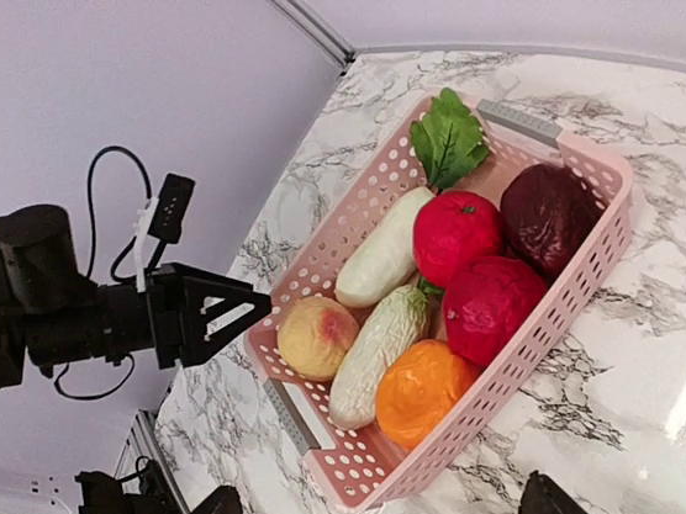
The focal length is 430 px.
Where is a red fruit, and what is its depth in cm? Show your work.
Location: (459, 227)
Edge pixels: (414, 258), (495, 208)
Apparent size = sqrt((495 - 414)**2 + (258 - 208)**2) = 95 px
Actual size ~ 7.1 cm
Depth = focal length * actual size / apparent size = 430 * 7.1 / 95 = 32.1 cm
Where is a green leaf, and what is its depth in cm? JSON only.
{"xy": [450, 148], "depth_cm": 35.6}
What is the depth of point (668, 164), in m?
0.274
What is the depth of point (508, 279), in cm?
25.3
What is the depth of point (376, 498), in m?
0.254
